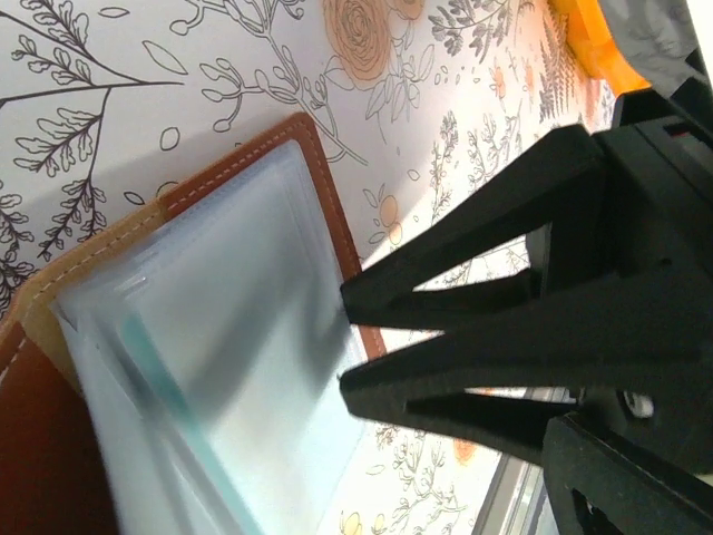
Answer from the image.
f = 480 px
Which is closer to the camera if you compare the spot at pixel (560,253) and the spot at pixel (103,503)? Use a full sentence.

Out of the spot at pixel (560,253) and the spot at pixel (103,503), closest to the camera is the spot at pixel (103,503).

distance camera the spot at pixel (677,367)
Use a full sentence.

From the viewpoint of this photo, the spot at pixel (677,367) is 0.083 meters away.

Find the distance between the spot at pixel (94,386) and the camera. Use a full sentence.

Seen from the camera, the spot at pixel (94,386) lies at a depth of 0.079 meters.

Work out how far the spot at pixel (470,338) is from the camera's viewpoint. Use a full sentence.

Along the camera's viewing axis, the spot at pixel (470,338) is 0.107 meters out.

What is the depth value of the spot at pixel (347,512)? Use a full sentence.

The distance between the lens and the spot at pixel (347,512) is 0.171 meters.

distance camera the spot at pixel (437,99)
Use a full sentence.

As far as I can tell, the spot at pixel (437,99) is 0.211 meters from the camera.

